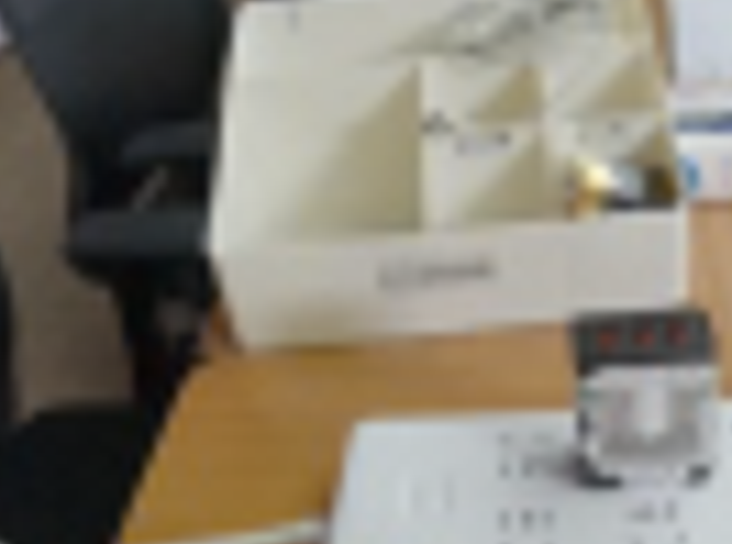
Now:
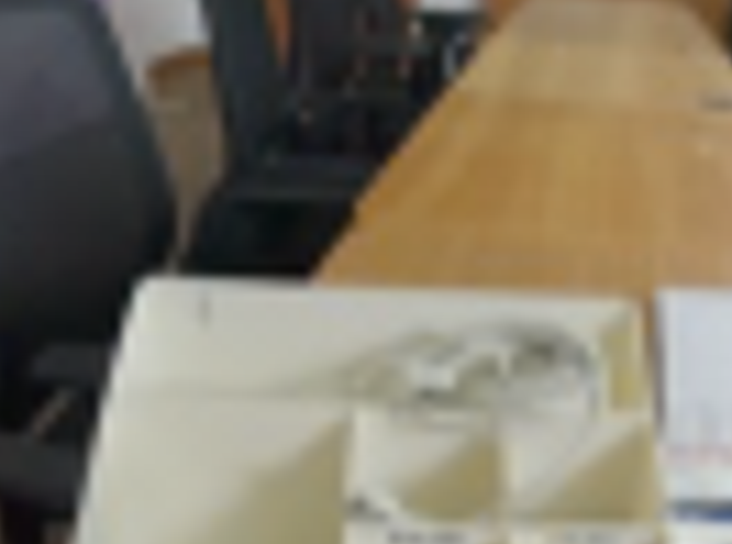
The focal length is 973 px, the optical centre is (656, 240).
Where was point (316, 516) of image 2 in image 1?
[398, 146]
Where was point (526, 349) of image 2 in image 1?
[551, 5]
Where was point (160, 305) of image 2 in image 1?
[258, 22]
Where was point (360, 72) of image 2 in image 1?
out of view
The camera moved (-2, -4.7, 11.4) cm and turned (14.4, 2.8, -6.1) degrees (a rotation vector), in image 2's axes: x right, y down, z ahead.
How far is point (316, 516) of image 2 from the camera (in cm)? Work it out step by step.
Same point in image 1: (398, 146)
Lens distortion: too large to triangulate
Depth by eye ≈ 35.3 cm
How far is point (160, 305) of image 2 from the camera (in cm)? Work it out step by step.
Same point in image 1: (258, 22)
Lens distortion: too large to triangulate
Depth by eye ≈ 36.6 cm
